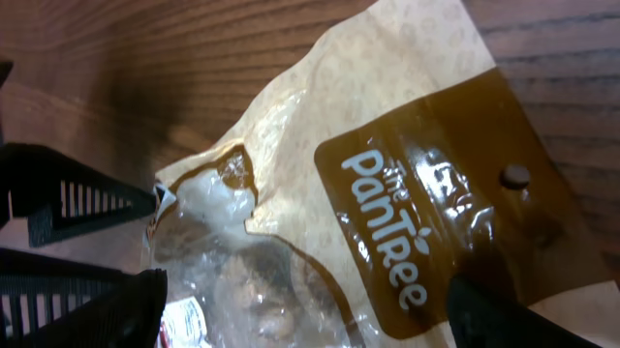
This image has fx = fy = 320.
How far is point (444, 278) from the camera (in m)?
0.10
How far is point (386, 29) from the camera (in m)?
0.12
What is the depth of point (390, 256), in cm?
11.2
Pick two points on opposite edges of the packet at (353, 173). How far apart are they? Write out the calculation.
Actual size ≈ 17.7 cm
Endpoints: (157, 173), (557, 173)
Size in pixels = 557 - 157 = 400 px
